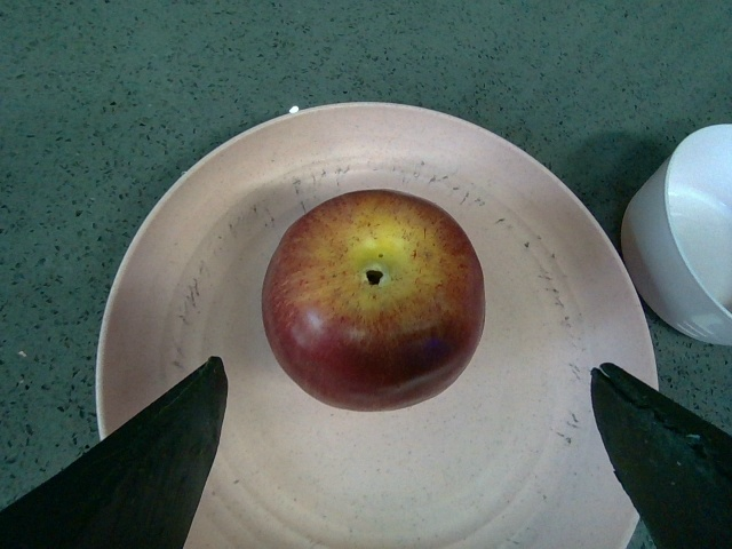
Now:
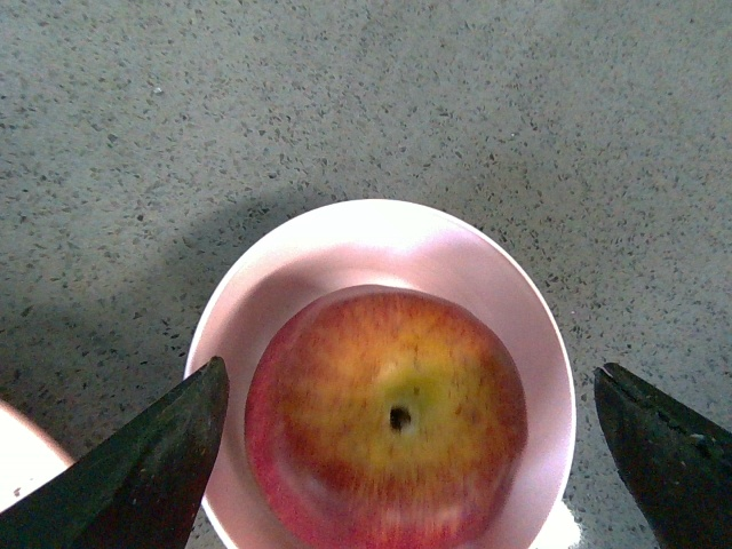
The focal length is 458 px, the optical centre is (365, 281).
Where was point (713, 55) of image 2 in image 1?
out of view
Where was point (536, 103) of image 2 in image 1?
out of view
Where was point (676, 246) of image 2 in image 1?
out of view
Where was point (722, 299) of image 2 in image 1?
out of view
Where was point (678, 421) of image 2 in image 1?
on the gripper
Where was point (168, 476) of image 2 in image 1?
on the gripper
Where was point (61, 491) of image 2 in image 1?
on the gripper
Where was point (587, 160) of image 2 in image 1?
out of view
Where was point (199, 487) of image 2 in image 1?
on the gripper
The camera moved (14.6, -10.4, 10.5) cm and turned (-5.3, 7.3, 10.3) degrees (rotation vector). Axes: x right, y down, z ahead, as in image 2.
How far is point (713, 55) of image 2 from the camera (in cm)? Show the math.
In image 1: out of view, so can't triangulate
Depth ≈ 29.9 cm
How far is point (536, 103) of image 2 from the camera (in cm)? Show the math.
In image 1: out of view, so can't triangulate
Depth ≈ 24.1 cm
